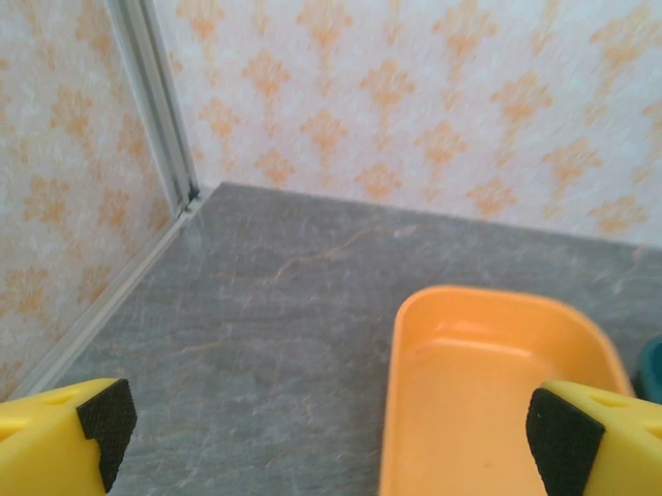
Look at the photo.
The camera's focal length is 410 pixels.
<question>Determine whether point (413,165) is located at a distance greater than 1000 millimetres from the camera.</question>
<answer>no</answer>
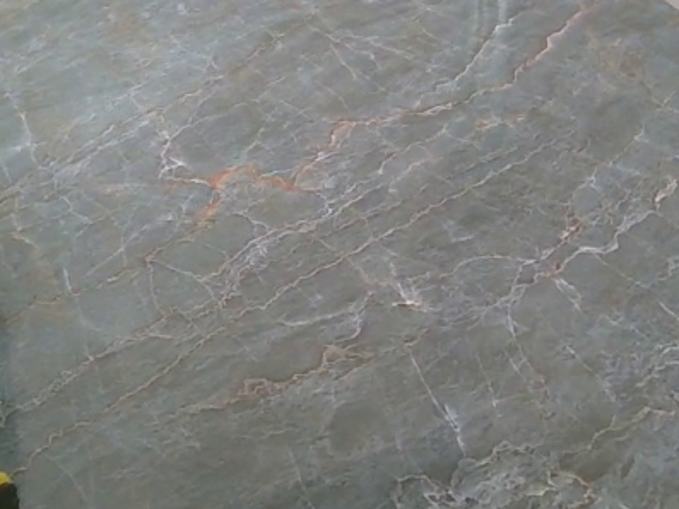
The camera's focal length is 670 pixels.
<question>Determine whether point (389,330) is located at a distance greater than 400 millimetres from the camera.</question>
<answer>no</answer>
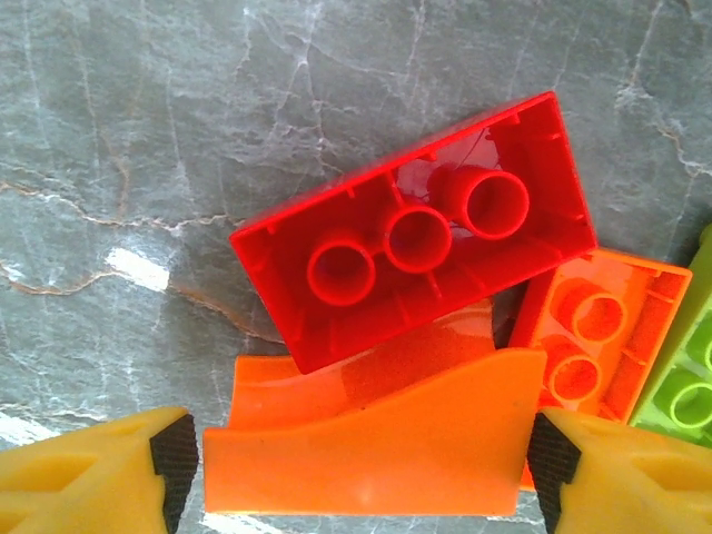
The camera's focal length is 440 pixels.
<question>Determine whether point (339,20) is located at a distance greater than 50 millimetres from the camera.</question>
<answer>yes</answer>
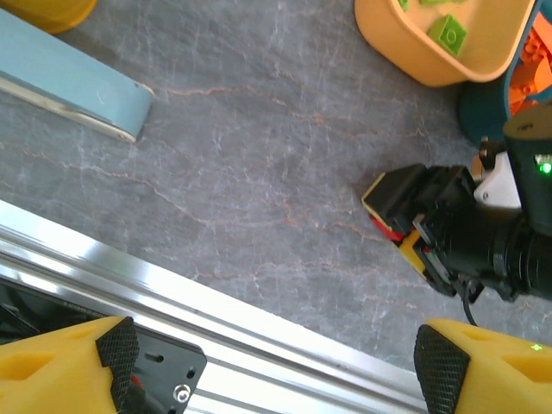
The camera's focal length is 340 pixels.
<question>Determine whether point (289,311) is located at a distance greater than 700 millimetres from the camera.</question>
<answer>no</answer>
